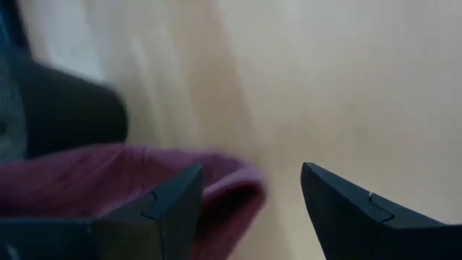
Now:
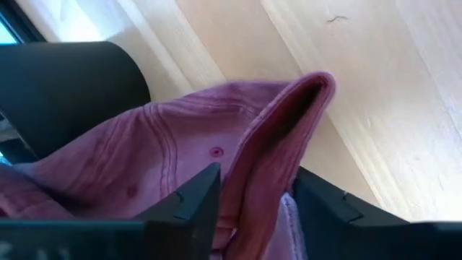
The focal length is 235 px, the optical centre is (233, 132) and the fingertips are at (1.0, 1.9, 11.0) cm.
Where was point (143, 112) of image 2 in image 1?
[130, 151]
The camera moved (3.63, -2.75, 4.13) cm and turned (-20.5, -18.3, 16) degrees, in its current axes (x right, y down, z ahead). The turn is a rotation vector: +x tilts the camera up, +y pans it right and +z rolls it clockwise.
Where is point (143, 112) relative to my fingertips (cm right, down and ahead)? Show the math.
Same point in image 1: (130, 151)
Lens distortion: small
Corrected for the turn = (130, 151) rotated by (20.5, 18.3, -16) degrees = (207, 84)
Parallax in x = 207 - 143 = 64 px
Pixels from centre = 207 - 233 = -26 px
Depth = (focal length * move right - pixels from centre * move ahead) / parallax = (235 * 3.63 - (-26) * 4.13) / 64 = (853.05 - (-107.38)) / 64 = 960.43 / 64 = 15.0 cm
Right of the camera = (x - centre x) * depth / focal length = (143 - 233) * 15.0 / 235 = -5.7 cm
Down from the camera = (y - centre y) * depth / focal length = (112 - 132) * 15.0 / 235 = -1.3 cm
From the fingertips = (right, down, depth) - fingertips = (-5.7, -1.3, 15.0) - (1.0, 1.9, 11.0) = (-6.7, -3.2, 4.0) cm
If I closed now, would that point be between the fingertips? no
